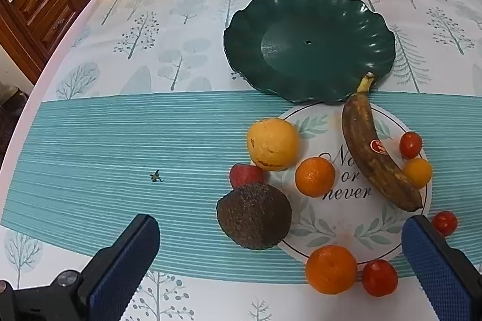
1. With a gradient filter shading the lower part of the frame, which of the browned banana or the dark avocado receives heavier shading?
the dark avocado
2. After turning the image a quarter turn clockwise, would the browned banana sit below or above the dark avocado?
below
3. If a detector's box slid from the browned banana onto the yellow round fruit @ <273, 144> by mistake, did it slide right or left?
left
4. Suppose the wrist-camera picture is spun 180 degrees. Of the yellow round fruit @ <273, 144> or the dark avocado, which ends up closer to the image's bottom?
the yellow round fruit
